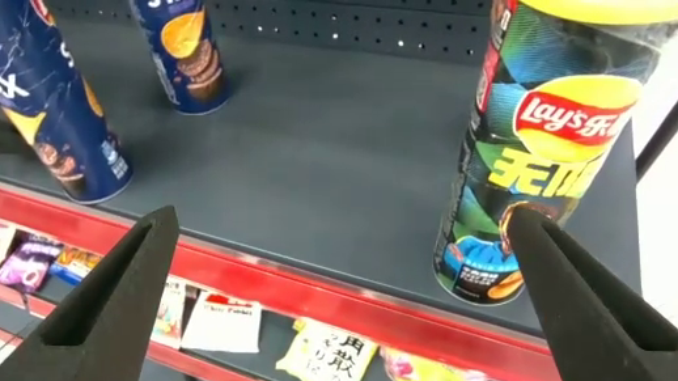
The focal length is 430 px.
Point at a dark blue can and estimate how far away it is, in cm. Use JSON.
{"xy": [1, 33], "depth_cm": 25.6}
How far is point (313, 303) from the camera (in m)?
0.326
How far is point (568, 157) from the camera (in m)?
0.170
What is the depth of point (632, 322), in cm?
8.0
